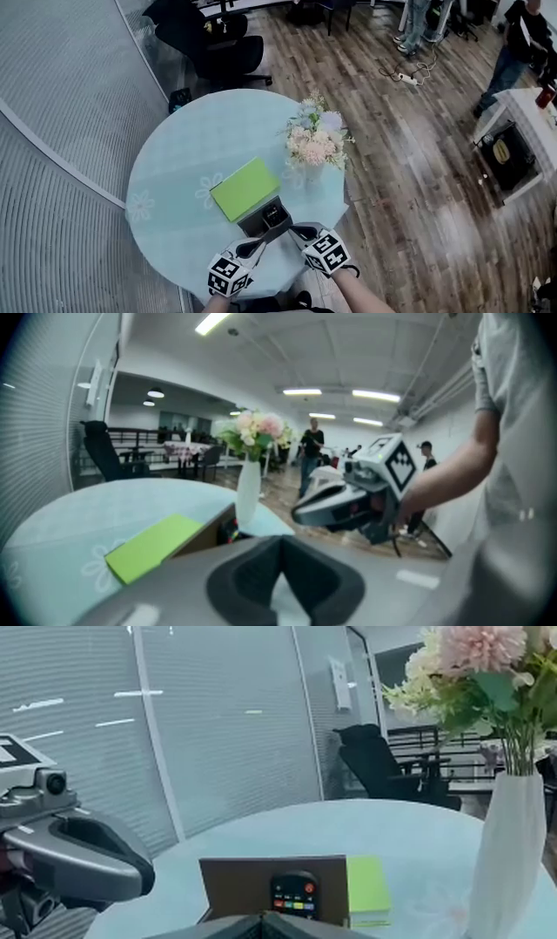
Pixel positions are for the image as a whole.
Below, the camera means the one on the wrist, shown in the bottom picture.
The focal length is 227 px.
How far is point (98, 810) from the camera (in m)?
0.64
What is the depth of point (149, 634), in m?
0.71
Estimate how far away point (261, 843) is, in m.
0.66
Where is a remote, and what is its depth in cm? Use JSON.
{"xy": [292, 896], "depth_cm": 19.5}
